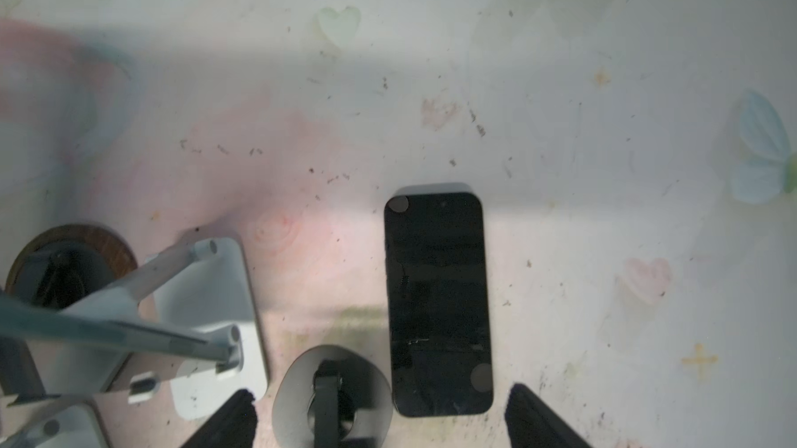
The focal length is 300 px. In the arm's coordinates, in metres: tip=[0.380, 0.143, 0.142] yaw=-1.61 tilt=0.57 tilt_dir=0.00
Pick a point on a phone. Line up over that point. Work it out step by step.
Phone: at (433, 224)
Where the gripper would land: (378, 323)
Offset right in the picture ≈ 0.040 m
Offset up in the picture ≈ 0.068 m
Picture right, in the arm's axes = (cos(yaw), sin(yaw)) = (cos(-1.61), sin(-1.61)) = (-0.039, -0.999)
Picture up, in the arm's axes = (-sin(yaw), cos(yaw)) = (0.999, -0.039)
Move = offset right × picture right + offset up × picture up = 0.040 × (-0.039, -0.999) + 0.068 × (0.999, -0.039) = (0.066, -0.043) m
New position = tip + move = (0.380, 0.143) + (0.066, -0.043) = (0.446, 0.100) m
Length of the move = √(0.066² + (-0.043)²) = 0.079 m
Lined up before the move (within 0.02 m)? 0.079 ≥ 0.02, so no
